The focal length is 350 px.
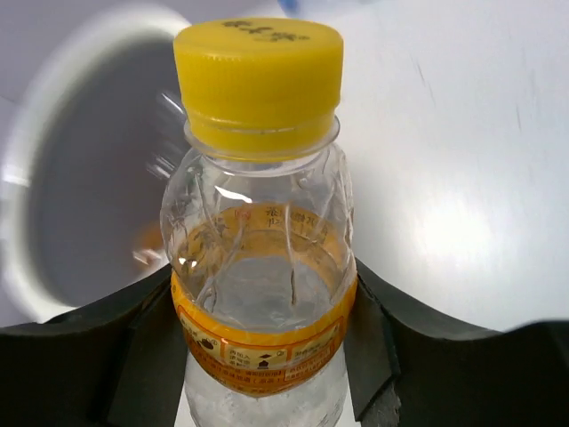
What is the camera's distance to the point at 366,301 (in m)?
0.095

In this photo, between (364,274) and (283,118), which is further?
(364,274)

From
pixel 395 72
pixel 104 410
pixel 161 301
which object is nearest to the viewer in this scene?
pixel 104 410

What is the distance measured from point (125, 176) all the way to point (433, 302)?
370 mm

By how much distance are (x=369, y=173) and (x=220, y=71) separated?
1.275ft

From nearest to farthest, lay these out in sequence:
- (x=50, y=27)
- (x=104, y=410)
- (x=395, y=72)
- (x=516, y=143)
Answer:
(x=104, y=410)
(x=516, y=143)
(x=395, y=72)
(x=50, y=27)

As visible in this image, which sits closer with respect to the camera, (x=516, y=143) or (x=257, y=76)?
(x=257, y=76)

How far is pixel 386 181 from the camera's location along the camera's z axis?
0.430 metres

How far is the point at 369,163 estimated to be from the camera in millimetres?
445

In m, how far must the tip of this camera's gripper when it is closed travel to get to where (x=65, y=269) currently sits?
0.257

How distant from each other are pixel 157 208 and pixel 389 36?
15.01 inches

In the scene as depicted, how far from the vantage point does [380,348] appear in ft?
0.262

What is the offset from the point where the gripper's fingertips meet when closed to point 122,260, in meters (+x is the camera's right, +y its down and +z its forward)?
(-0.165, 0.027, 0.215)

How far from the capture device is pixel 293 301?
0.093m

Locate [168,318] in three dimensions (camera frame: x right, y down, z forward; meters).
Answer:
(-0.035, 0.030, 0.105)

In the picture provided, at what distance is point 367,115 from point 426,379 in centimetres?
44.5

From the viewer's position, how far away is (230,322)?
0.090 metres

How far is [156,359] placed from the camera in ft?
0.314

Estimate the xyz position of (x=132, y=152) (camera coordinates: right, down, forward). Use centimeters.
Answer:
(-17.3, -7.5, 39.2)

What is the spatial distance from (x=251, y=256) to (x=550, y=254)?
0.362 metres

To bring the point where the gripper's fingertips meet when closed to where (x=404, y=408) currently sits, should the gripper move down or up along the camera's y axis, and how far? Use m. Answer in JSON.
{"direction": "down", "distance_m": 0.022}

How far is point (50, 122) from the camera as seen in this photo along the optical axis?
33.2cm

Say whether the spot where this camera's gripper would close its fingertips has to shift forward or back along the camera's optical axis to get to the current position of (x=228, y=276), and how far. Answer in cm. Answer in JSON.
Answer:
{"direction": "back", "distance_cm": 5.5}

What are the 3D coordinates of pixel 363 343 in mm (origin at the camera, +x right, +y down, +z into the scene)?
(23, 36, 100)

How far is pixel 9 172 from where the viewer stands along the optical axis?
0.317 metres

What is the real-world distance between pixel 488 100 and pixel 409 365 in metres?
0.424

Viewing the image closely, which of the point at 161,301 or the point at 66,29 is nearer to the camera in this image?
the point at 161,301
